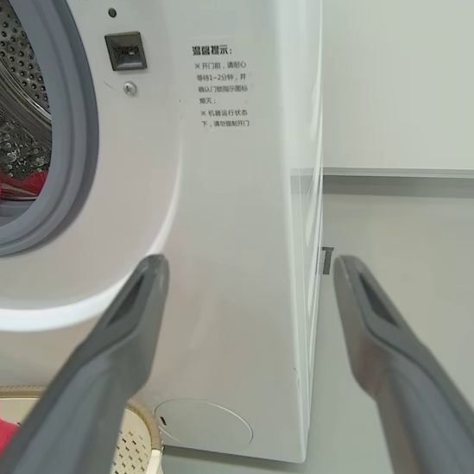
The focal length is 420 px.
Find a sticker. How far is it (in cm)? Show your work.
Location: (221, 75)
Edges: (193, 86), (251, 84)
Size in the image = sqrt((251 - 193)^2 + (86 - 84)^2) = 58 px
Real size ≈ 3.2 cm
Distance = focal length * real size / size in the image = 420 * 3.2 / 58 = 23.2 cm
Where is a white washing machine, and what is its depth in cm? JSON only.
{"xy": [86, 49], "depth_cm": 25.2}
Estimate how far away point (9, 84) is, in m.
0.681
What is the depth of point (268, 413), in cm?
42.3
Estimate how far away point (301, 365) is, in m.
0.399
